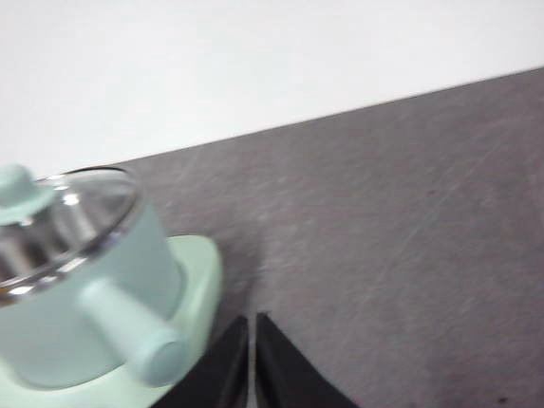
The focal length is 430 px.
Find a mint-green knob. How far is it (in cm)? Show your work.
Pixel: (10, 189)
Edge pixels: (0, 168), (27, 217)
Size in pixels = sqrt((27 - 0)**2 + (217 - 168)**2) = 56 px
True size ~ 3.9 cm
Distance from the camera = focal length * true size / size in pixels = 430 * 3.9 / 56 = 29.9 cm
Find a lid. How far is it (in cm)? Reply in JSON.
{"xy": [45, 227], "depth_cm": 29.8}
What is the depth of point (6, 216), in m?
0.29
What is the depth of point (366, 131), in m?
0.62
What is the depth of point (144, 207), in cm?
31.1
